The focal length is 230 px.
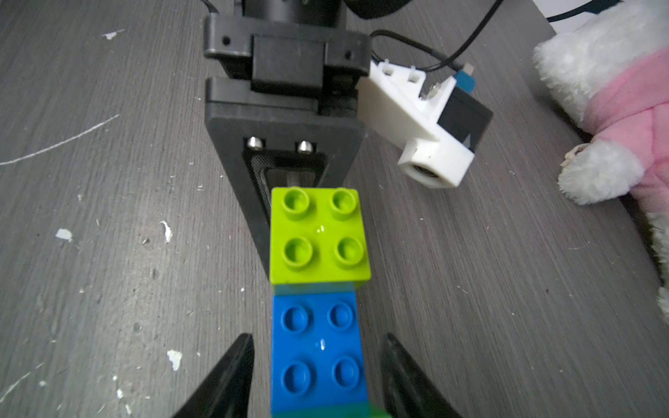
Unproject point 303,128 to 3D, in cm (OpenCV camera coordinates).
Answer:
(-0.8, -3.2, 9.9)

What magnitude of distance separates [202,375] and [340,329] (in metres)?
0.108

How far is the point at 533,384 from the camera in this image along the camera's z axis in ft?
0.528

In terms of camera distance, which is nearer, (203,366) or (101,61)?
(203,366)

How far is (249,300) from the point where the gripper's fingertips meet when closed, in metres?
0.077

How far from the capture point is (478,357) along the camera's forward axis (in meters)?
0.162

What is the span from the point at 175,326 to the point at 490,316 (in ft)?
0.715

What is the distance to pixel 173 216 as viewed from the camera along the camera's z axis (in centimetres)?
16.8

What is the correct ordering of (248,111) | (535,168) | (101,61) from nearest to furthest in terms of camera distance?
(248,111), (101,61), (535,168)

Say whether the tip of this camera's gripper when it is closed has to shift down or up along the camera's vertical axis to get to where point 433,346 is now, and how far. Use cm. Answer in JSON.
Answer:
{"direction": "down", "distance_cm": 3.6}

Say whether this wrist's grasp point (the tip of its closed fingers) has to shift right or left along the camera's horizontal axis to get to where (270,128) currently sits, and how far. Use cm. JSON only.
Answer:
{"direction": "left", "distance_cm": 2.3}

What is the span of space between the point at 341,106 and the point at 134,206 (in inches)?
6.30

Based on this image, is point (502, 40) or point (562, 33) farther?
point (502, 40)

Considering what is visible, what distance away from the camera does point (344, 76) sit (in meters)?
0.098

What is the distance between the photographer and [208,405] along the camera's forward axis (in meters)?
0.061

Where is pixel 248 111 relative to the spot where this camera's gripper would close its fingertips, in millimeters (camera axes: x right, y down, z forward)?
(-31, -88, 1)

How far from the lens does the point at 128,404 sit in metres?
0.126

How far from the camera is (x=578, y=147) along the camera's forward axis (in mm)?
256

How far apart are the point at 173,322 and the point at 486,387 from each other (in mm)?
206

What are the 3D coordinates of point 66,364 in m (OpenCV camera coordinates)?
(-0.141, 0.079, 0.128)

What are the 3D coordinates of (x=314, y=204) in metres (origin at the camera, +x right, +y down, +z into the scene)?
(-0.003, -0.002, 0.081)

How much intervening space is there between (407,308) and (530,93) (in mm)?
315

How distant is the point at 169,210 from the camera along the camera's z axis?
169 mm

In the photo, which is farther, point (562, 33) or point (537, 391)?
point (562, 33)

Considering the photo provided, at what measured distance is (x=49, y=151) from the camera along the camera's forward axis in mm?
173

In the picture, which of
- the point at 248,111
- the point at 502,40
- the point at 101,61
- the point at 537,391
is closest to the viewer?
the point at 248,111

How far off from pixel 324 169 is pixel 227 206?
0.101 metres
